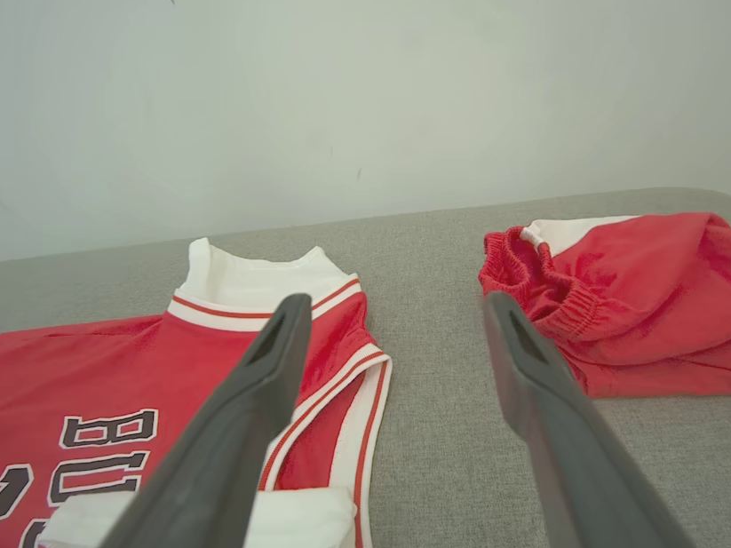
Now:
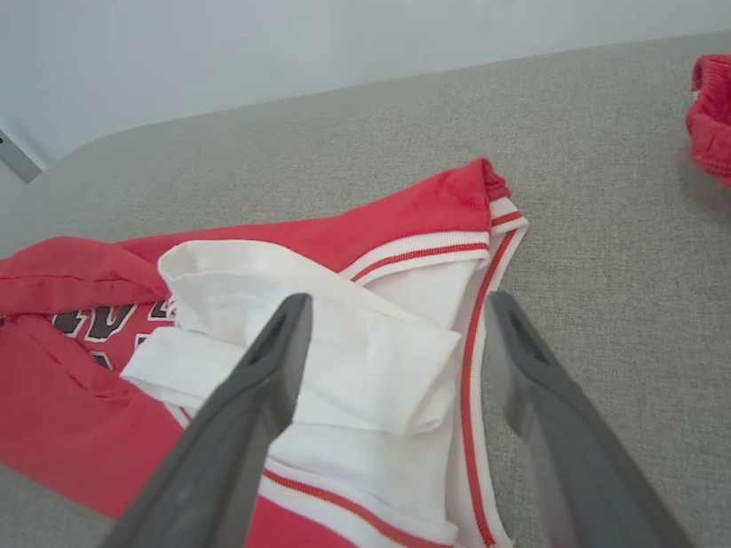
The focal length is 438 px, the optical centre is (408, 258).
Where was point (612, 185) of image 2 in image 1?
[441, 319]
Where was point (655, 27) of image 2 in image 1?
[467, 193]
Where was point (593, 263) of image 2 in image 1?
[433, 376]
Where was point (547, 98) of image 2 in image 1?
[393, 253]
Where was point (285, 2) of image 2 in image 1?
[160, 155]
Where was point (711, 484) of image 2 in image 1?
[516, 516]
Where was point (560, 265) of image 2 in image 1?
[410, 380]
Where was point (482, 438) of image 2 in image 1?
[366, 518]
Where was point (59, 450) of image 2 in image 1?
out of view
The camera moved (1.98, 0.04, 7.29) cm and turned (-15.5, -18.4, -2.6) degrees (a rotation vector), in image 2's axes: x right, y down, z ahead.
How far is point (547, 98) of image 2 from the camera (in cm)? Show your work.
In image 1: (393, 253)
Lens distortion: small
With the camera's turn undone = (393, 253) rotated by (15.5, 18.4, 2.6) degrees = (544, 130)
Disparity in y = 130 − 98 = 32 px
Pixels from centre = 130 − 258 = -128 px
Depth = (focal length × move down − pixels from centre × move ahead) / disparity = (438 × 0.04 − (-128) × 7.29) / 32 = (17.52 − (-933.12)) / 32 = 950.64 / 32 = 29.7 cm
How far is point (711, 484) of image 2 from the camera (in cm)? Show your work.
In image 1: (516, 516)
Lens distortion: too large to triangulate
Depth ≈ 12.9 cm
